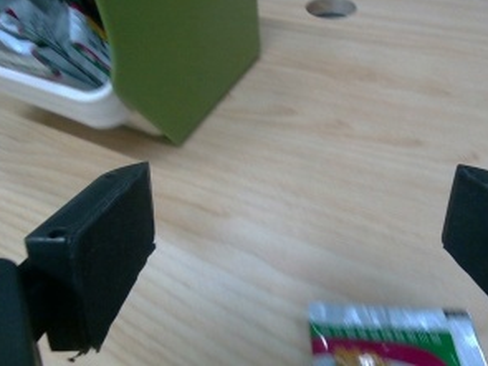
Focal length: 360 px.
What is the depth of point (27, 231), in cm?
19.8
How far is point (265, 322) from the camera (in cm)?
15.9
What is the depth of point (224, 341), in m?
0.154
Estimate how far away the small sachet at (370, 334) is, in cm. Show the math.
Physical size ≈ 6.9 cm
Endpoints: (310, 334), (475, 334)
Size in pixels = 475 − 310 = 165 px
Distance from the camera = focal length × physical size ÷ size in pixels = 360 × 6.9 ÷ 165 = 15.1 cm
